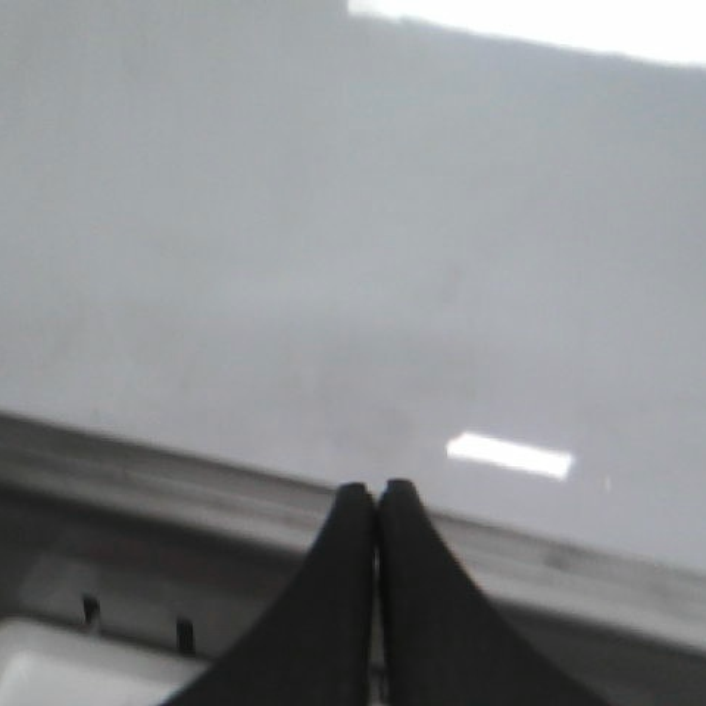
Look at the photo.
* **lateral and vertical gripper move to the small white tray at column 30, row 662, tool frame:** left: 145 mm, down: 164 mm
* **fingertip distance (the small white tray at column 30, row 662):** 260 mm
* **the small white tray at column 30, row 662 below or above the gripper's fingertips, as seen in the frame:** below
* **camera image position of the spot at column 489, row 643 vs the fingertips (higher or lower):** lower
